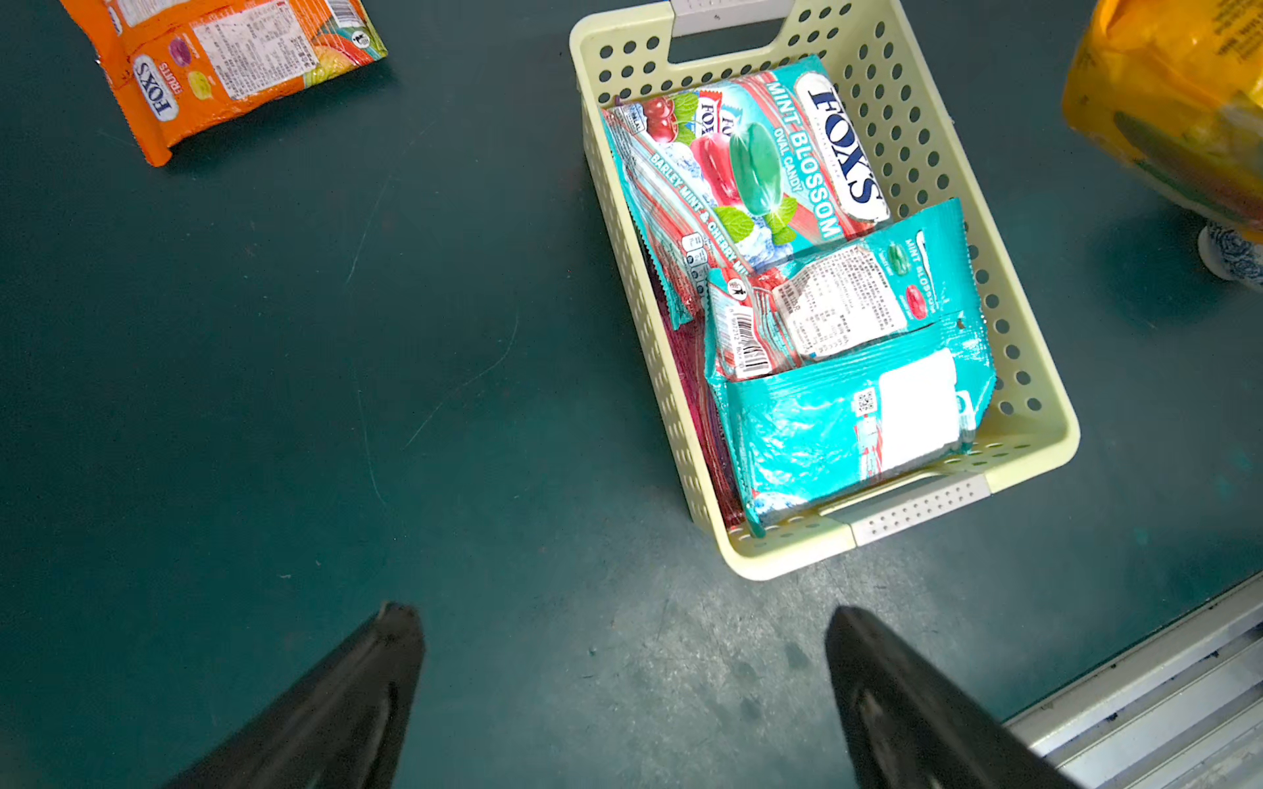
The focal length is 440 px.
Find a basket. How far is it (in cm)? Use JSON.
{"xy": [862, 39], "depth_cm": 29.5}
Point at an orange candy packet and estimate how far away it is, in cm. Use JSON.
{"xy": [199, 61], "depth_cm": 27.9}
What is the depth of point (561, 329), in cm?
29.7
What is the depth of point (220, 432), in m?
0.264
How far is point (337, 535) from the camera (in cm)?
26.2
